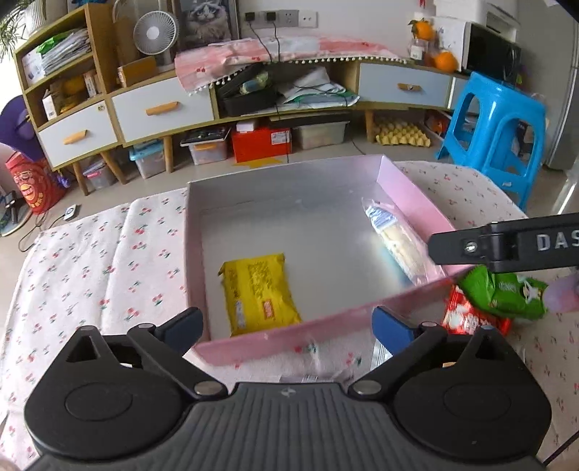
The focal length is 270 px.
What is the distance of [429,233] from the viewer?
0.27 metres

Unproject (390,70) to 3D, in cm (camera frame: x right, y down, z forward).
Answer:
(39.7, -67.9, 82.3)

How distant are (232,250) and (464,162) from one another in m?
0.91

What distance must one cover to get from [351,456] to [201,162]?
110.7 centimetres

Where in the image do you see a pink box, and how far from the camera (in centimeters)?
(326, 322), 18.0 centimeters

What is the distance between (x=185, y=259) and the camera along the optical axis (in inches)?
8.15

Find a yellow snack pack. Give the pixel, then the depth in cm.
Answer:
[259,292], 21.1 cm

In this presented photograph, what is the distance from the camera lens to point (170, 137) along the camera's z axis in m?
0.91

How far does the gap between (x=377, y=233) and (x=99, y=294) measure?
0.31 meters

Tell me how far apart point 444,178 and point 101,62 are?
106.0 centimetres

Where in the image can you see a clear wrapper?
(311,377)

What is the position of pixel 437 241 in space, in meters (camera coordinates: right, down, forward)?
(0.087, -0.004, 0.140)

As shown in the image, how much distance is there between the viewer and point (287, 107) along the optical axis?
0.88 meters

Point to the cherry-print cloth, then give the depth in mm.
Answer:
(91, 261), 271 mm

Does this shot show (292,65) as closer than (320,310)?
No

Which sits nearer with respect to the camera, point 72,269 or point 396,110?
point 72,269

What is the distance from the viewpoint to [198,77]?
0.73 meters

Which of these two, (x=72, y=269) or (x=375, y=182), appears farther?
(x=375, y=182)

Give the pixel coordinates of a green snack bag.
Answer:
[503,290]

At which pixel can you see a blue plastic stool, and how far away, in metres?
[496, 134], 0.633 metres

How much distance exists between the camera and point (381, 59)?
0.79 m

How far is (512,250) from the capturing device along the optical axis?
0.09 meters

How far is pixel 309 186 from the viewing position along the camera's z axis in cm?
33.1
